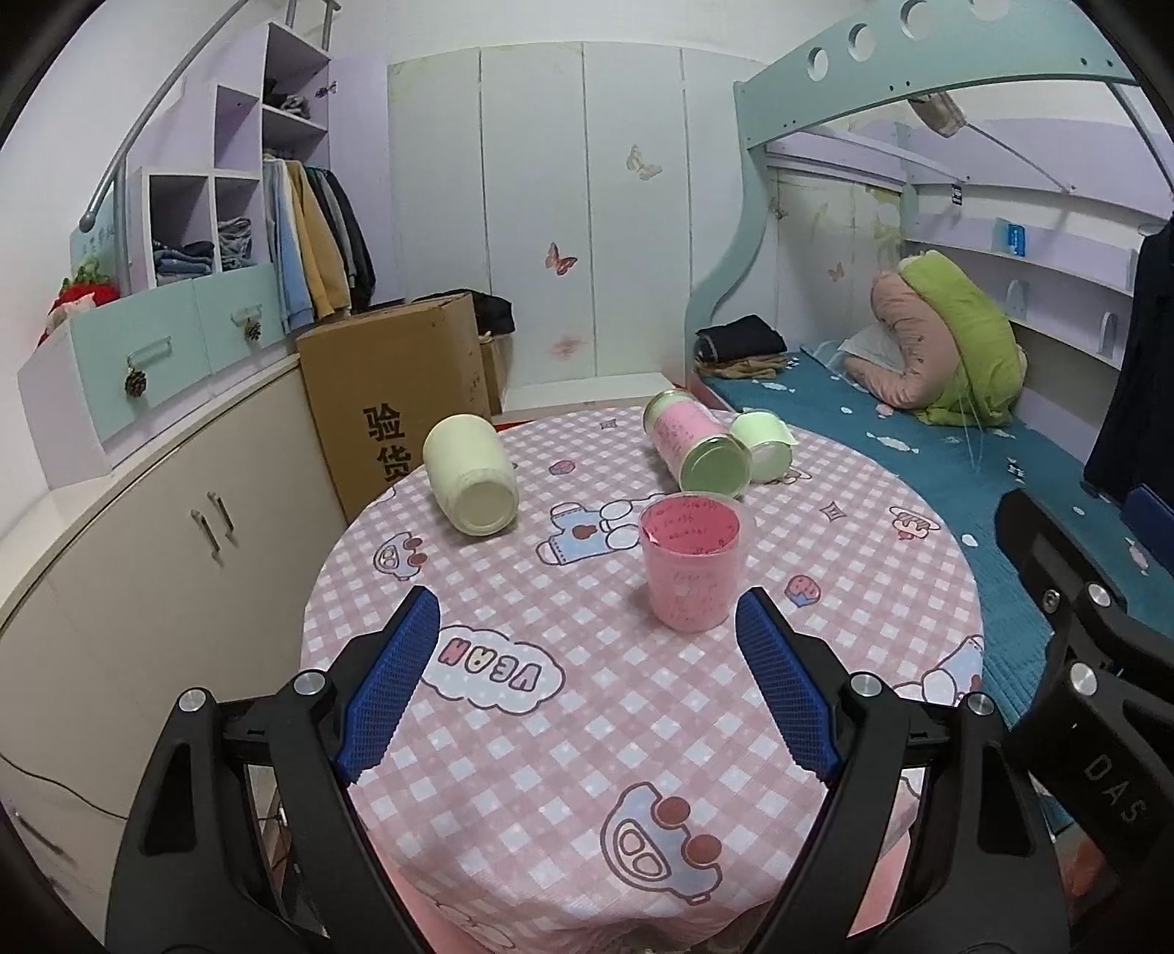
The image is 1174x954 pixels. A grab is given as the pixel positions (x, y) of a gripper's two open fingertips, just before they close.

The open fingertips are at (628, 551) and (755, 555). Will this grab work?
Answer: Yes

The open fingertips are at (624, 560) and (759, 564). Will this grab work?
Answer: Yes

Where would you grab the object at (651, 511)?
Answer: [[623, 553], [760, 561]]

